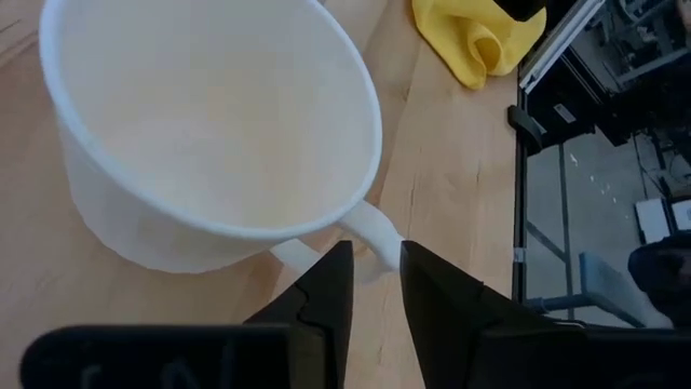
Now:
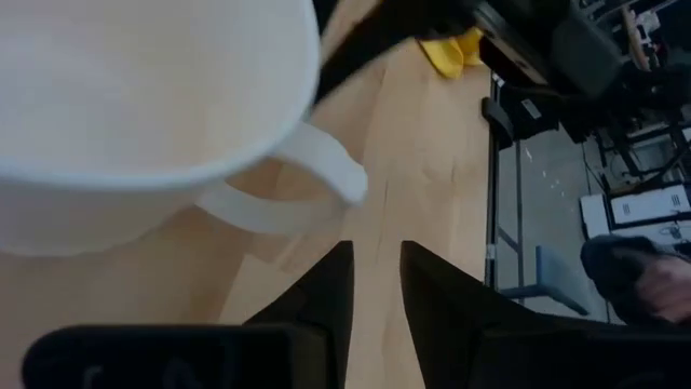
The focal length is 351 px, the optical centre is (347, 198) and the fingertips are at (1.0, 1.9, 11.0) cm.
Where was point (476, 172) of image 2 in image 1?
[501, 179]
